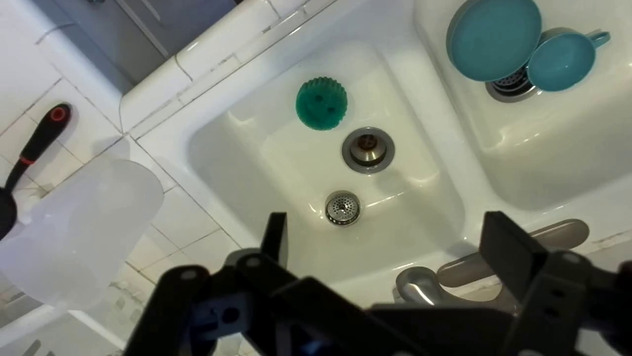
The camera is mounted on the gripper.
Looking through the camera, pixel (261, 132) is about 30 inches away.
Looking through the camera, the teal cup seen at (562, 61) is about 24 inches away.
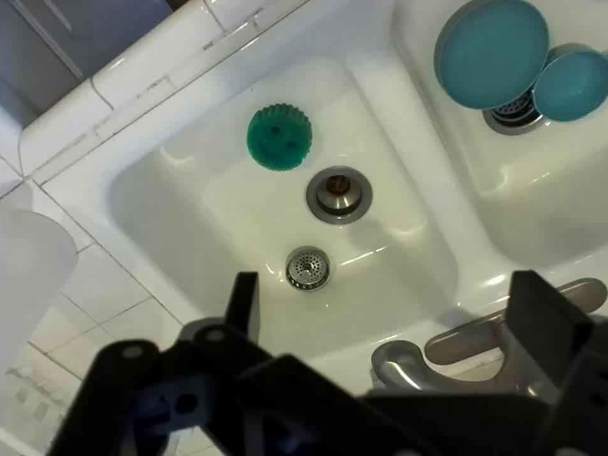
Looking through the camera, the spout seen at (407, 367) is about 18 inches away.
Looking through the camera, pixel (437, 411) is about 4 inches away.
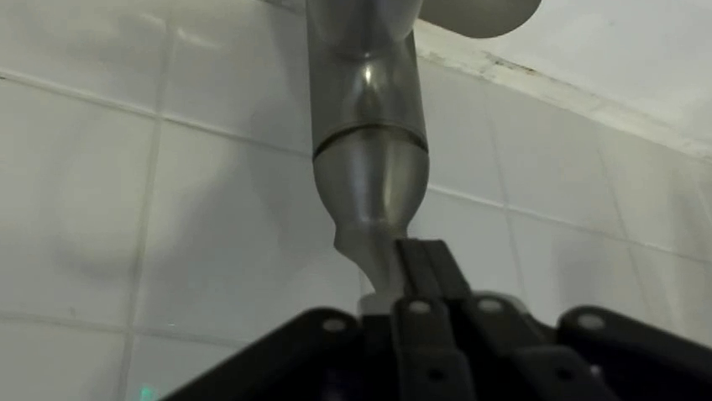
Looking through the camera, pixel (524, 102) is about 18 inches away.
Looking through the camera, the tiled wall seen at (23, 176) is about 10 inches away.
